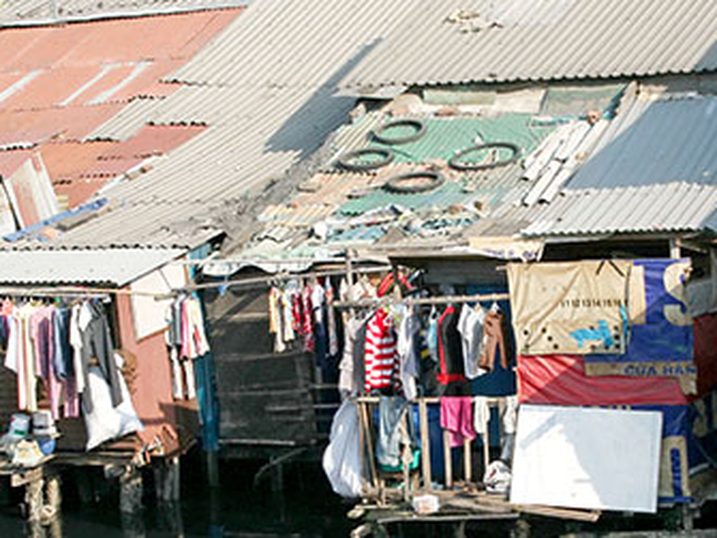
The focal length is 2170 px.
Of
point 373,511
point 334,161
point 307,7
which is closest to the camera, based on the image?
point 373,511

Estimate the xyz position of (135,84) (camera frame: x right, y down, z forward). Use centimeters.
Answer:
(-332, -274, 3254)

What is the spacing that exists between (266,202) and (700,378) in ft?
22.7

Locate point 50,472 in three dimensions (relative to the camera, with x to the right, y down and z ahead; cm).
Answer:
(-364, 240, 2557)

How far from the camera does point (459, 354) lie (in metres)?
22.0

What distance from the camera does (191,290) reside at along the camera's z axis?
986 inches

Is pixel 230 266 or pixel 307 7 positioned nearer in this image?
pixel 230 266

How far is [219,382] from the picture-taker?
25.7 m

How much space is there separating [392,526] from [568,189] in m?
4.11

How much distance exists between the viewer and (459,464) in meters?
22.2

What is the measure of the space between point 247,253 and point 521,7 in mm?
5814

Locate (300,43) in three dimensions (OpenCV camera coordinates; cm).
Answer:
(-84, -327, 3181)

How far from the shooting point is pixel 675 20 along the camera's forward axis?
26.7 metres

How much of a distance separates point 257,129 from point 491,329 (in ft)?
29.0

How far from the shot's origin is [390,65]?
91.1 ft

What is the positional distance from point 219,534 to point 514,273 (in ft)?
18.8

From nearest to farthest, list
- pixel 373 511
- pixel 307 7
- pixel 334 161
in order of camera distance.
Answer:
pixel 373 511
pixel 334 161
pixel 307 7

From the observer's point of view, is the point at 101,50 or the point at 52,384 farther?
the point at 101,50

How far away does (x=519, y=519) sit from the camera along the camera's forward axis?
21.4 m

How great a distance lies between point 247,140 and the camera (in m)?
29.4

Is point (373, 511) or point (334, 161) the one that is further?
point (334, 161)

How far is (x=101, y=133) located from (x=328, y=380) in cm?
727

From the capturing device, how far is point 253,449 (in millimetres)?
25860
